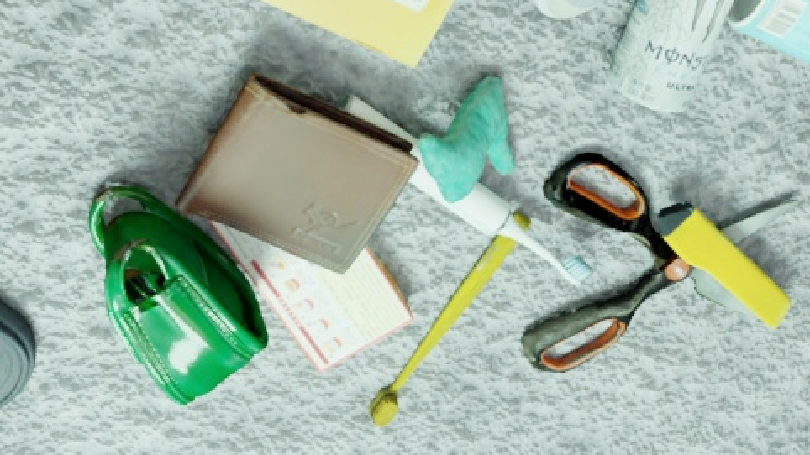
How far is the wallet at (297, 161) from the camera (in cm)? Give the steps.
Edges: (211, 138), (384, 216)
True span ≈ 12.0 cm
Span in the image = √((384 - 211)² + (216 - 138)²) = 190 px
Focal length ≈ 1540 px
Distance from the camera = focal length · true span / span in the image = 1540 · 12.0 / 190 = 97.3 cm
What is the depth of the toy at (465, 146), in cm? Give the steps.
Edges: (420, 160), (507, 112)
True span ≈ 6.4 cm
Span in the image = √((507 - 420)² + (160 - 112)²) = 99 px
Distance from the camera = focal length · true span / span in the image = 1540 · 6.4 / 99 = 99.6 cm
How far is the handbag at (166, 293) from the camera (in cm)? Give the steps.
Edges: (99, 190), (236, 372)
True span ≈ 14.2 cm
Span in the image = √((236 - 99)² + (372 - 190)²) = 228 px
Distance from the camera = focal length · true span / span in the image = 1540 · 14.2 / 228 = 95.9 cm
